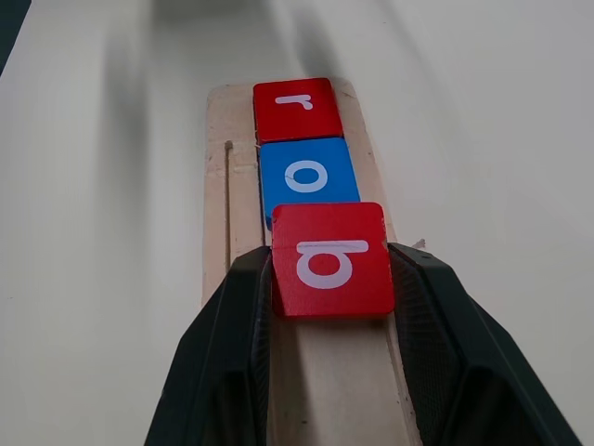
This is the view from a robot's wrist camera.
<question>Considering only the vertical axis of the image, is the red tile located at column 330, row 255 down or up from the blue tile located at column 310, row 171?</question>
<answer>Down.</answer>
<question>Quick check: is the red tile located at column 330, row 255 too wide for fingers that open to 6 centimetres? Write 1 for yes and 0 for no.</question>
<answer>0</answer>
